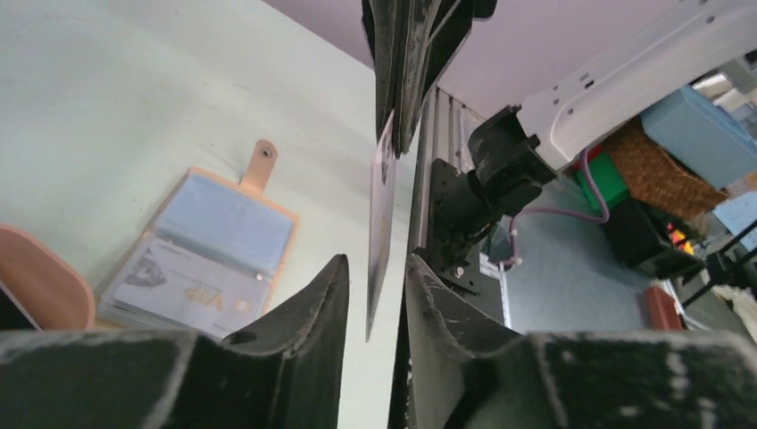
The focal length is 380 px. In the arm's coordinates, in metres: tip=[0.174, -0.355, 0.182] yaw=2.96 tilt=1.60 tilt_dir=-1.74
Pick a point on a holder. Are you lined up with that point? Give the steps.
Holder: at (214, 236)
Going straight down, the gripper lands at: (255, 387)
Error right in the picture ≈ -0.057 m
Error up in the picture ≈ 0.101 m
Picture right, in the arm's axes = (cos(yaw), sin(yaw)) = (cos(2.96), sin(2.96)) = (-0.984, 0.181)
Picture up, in the arm's axes = (-sin(yaw), cos(yaw)) = (-0.181, -0.984)
Move = error right * picture right + error up * picture up = -0.057 * (-0.984, 0.181) + 0.101 * (-0.181, -0.984) = (0.038, -0.110) m
New position = tip + move = (0.174, -0.355) + (0.038, -0.110) = (0.212, -0.465) m
Length of the move = sqrt(0.038^2 + (-0.110)^2) = 0.116 m
Lined up (within 0.02 m)? 0.116 >= 0.02, so no
